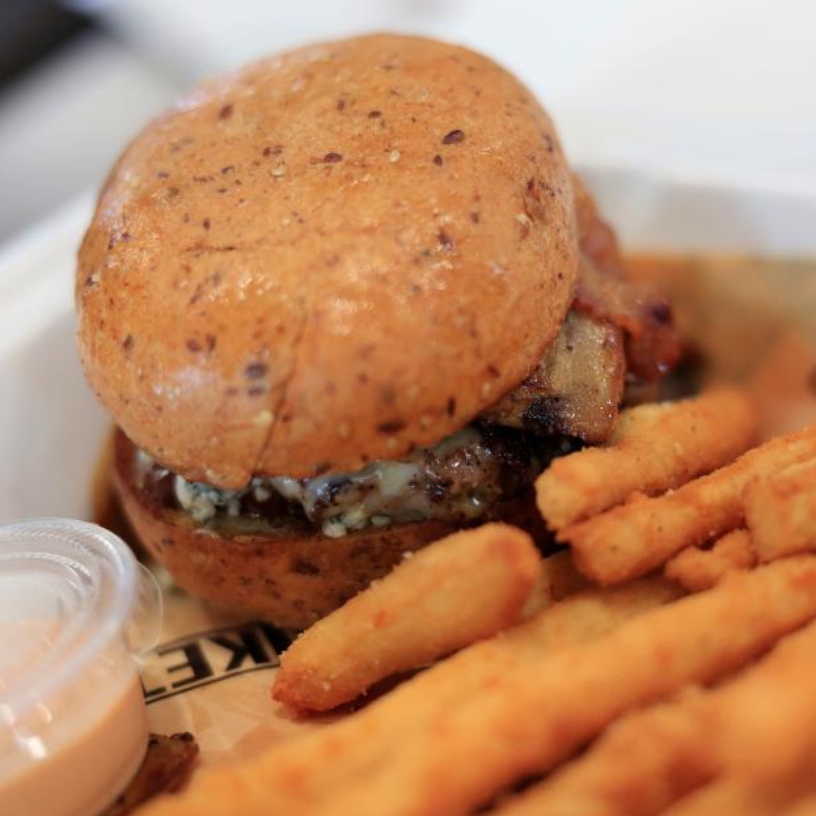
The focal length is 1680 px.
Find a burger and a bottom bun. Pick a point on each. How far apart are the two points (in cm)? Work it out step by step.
Burger: pixel (349, 318), depth ≈ 31.9 cm
Bottom bun: pixel (282, 554), depth ≈ 34.9 cm
Difference in the image plane ≈ 5.0 cm
Depth difference = 34.9 - 31.9 = 3.0 cm
Distance = √(difference in the image plane² + depth difference²) = √(5.0² + 3.0²) = 5.8 cm
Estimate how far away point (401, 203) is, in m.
0.331
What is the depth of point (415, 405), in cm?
32.4
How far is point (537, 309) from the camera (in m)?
0.337
